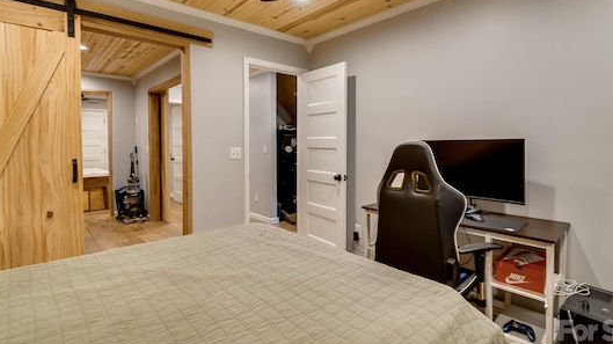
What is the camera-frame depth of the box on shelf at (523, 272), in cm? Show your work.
Edges: (493, 269), (546, 269)
Real size across the line of sight ≈ 32.7 cm
Size in the image = 546 − 493 = 53 px
Focal length ≈ 310 px
Depth = focal length × real size ÷ size in the image = 310 × 32.7 ÷ 53 = 191.3 cm
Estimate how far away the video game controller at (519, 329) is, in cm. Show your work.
Edges: (502, 326), (536, 338)
Real size across the line of sight ≈ 23.1 cm
Size in the image = √((536 − 502)² + (338 − 326)²) = 36 px
Depth = focal length × real size ÷ size in the image = 310 × 23.1 ÷ 36 = 198.9 cm
